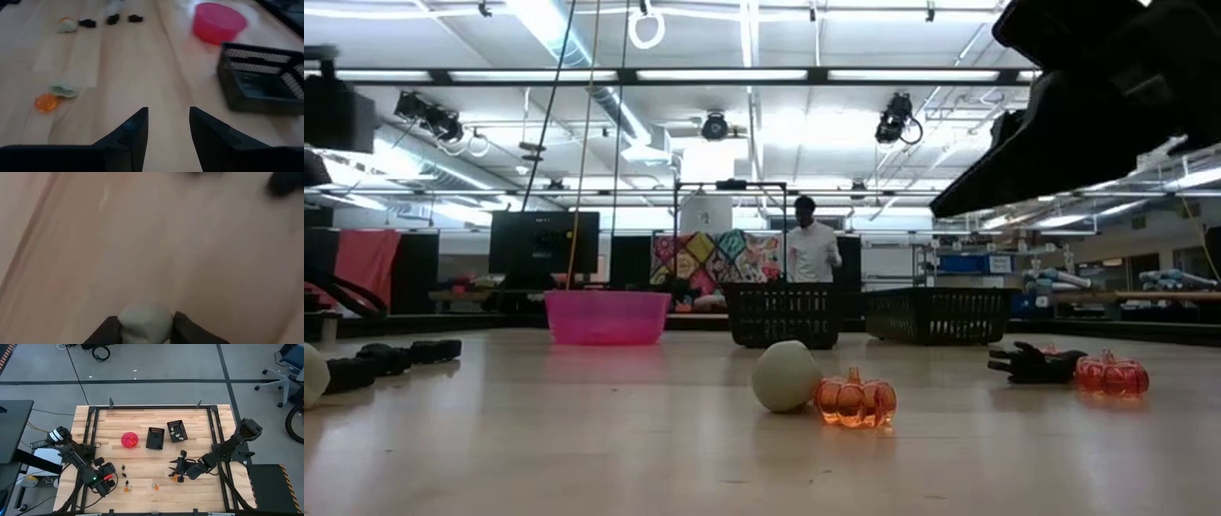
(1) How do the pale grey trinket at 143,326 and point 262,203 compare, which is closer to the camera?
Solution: the pale grey trinket at 143,326
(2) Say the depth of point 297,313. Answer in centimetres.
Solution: about 11.7 cm
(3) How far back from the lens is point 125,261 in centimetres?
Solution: about 12.9 cm
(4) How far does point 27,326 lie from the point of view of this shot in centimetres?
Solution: about 13.4 cm
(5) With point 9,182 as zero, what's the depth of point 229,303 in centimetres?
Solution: about -2.2 cm
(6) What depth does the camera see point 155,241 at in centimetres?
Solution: about 12.8 cm
